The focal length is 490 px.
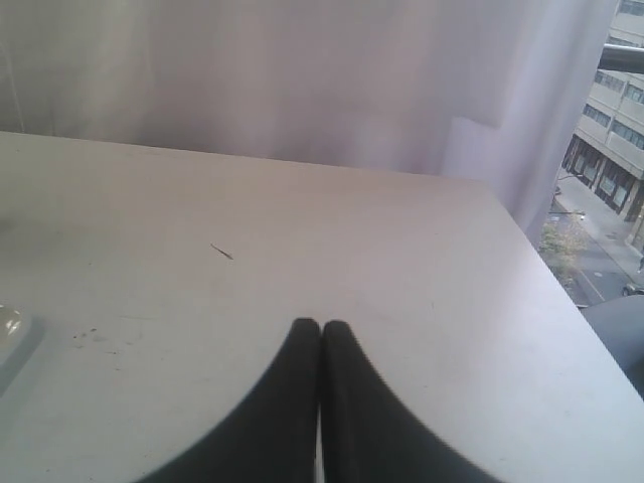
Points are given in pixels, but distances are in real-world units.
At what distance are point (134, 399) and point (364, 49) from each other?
55.6 cm

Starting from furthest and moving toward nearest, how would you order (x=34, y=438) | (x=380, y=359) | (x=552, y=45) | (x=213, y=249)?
(x=552, y=45) → (x=213, y=249) → (x=380, y=359) → (x=34, y=438)

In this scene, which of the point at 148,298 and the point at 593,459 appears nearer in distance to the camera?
the point at 593,459

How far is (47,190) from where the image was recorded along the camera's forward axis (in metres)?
0.621

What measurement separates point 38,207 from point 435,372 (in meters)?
0.477

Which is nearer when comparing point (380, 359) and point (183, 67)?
point (380, 359)

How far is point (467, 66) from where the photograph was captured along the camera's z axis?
0.720 m

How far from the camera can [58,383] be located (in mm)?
353

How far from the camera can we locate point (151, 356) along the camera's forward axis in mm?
383

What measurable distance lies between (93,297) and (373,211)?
0.340 m

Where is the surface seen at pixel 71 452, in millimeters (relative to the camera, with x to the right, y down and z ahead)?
(-153, 144, 308)

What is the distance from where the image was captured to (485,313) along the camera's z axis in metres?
0.460

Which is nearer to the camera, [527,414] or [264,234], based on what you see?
[527,414]

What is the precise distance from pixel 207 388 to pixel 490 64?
0.592 metres

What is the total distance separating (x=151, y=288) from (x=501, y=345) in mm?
314

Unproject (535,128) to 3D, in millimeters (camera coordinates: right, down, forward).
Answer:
(321, -134, 748)

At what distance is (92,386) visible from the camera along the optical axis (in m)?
0.354

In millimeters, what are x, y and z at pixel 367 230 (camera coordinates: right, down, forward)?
(56, 15, 587)

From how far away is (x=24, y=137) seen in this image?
2.559 feet

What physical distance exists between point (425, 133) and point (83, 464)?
24.63 inches

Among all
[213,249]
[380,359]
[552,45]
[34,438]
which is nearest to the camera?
[34,438]

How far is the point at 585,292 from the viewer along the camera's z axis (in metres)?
1.711

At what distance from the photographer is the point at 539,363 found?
1.330 feet
